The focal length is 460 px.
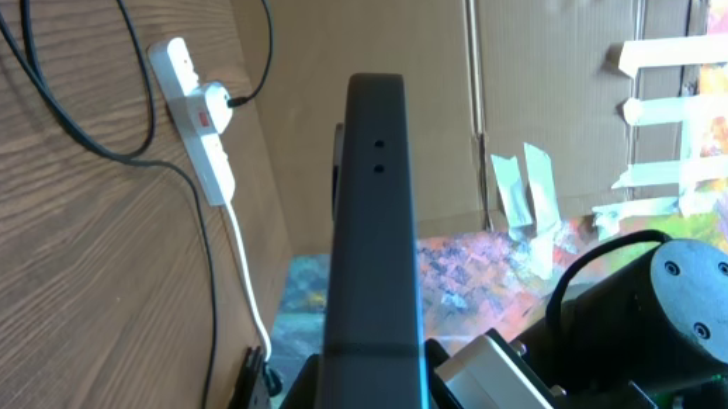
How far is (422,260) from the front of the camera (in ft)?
3.459

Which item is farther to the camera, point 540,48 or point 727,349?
point 540,48

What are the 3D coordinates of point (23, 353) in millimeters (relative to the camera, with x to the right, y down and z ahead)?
(-205, 90, 260)

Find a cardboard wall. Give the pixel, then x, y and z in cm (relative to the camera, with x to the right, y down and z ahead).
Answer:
(553, 76), at (36.8, -24.9, 91.3)

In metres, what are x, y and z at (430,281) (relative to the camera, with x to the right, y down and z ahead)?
(0.155, 0.182, 1.077)

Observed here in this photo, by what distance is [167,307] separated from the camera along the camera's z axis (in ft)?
1.446

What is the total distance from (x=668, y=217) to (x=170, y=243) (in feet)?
3.424

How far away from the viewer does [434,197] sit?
991 millimetres

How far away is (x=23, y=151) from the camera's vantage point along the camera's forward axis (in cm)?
28.8

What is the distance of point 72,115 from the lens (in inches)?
13.44

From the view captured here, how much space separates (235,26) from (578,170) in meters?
0.752

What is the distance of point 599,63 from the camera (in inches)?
35.82

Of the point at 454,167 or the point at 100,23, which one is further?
the point at 454,167

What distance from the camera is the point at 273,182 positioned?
94.4 cm

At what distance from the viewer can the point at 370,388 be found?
0.208 feet

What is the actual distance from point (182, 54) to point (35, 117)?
235 mm

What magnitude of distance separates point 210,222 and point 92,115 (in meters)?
0.234

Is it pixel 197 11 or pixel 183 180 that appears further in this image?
pixel 197 11
